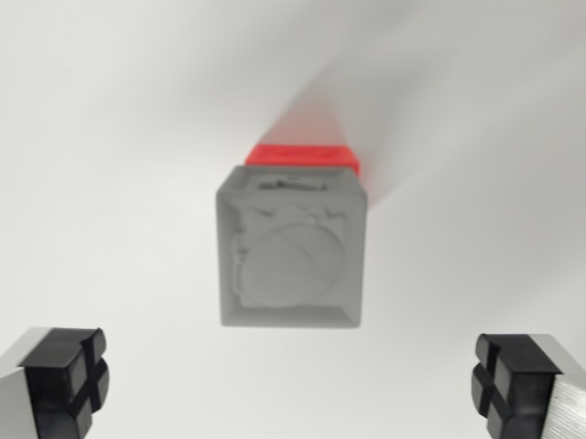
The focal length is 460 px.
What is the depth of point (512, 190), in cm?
27.3
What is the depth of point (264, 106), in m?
0.260
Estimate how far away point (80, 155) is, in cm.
26.8
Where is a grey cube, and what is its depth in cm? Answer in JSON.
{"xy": [291, 223], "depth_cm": 16.8}
